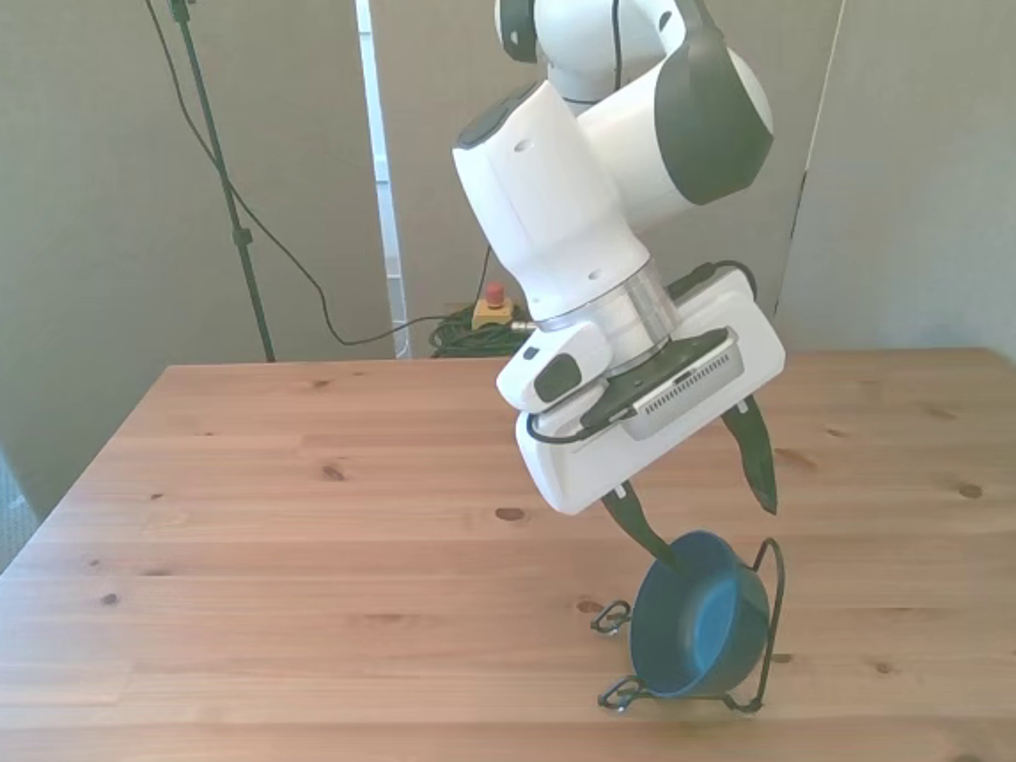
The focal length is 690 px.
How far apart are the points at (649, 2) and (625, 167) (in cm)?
16.8
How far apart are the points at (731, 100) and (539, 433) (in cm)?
23.5
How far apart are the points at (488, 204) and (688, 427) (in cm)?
20.5
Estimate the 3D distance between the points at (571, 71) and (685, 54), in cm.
22.4
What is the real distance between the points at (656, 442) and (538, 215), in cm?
17.5
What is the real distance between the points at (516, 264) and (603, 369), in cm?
8.6
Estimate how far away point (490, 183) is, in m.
0.41
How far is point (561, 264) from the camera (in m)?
0.42
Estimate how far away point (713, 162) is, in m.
0.43
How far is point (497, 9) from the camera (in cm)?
76.6
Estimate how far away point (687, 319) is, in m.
0.47
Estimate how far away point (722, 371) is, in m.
0.48
